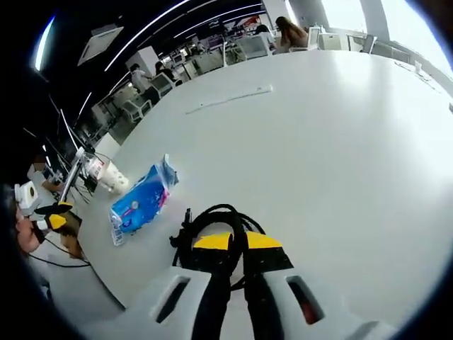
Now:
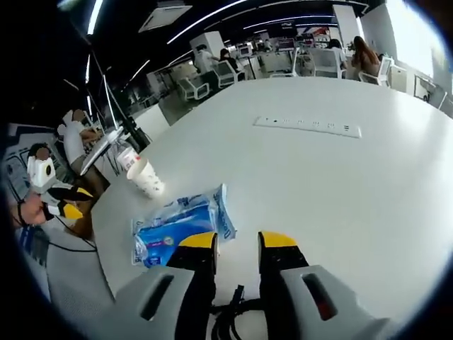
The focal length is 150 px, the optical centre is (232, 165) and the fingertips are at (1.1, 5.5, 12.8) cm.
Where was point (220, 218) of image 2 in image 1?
[166, 173]
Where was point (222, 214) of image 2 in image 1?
[167, 169]
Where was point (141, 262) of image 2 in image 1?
[122, 237]
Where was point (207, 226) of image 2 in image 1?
[156, 178]
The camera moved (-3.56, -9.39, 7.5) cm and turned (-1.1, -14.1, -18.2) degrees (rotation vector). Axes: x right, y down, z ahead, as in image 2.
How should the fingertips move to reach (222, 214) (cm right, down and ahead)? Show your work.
In image 1: (167, 169)
Lens distortion: small
With the camera's turn undone = (167, 169) rotated by (1.1, 14.1, 18.2) degrees = (209, 152)
Shift in y = 152 - 214 = -62 px
Pixels from centre = 152 - 165 = -13 px
Depth = (focal length × move down - pixels from centre × move ahead) / shift = (150 × (-9.39) - (-13) × 7.5) / (-62) = (-1408.5 - (-97.5)) / (-62) = -1311 / (-62) = 21.1 cm
Right of the camera ≈ -1.5 cm
Down from the camera ≈ 7.1 cm
Offset = (right, down, depth) - fingertips = (-1.5, 7.1, 21.1) - (1.1, 5.5, 12.8) = (-2.6, 1.6, 8.3) cm
Would the fingertips close on that exact spot? no
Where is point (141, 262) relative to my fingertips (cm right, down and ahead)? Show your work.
In image 1: (122, 237)
Lens distortion: too large to triangulate
Depth by eye ≈ 18.0 cm
Right of the camera ≈ -15.5 cm
Down from the camera ≈ 16.4 cm
Offset = (right, down, depth) - fingertips = (-15.5, 16.4, 18.0) - (1.1, 5.5, 12.8) = (-16.6, 10.9, 5.2) cm
Would the fingertips close on that exact spot? no
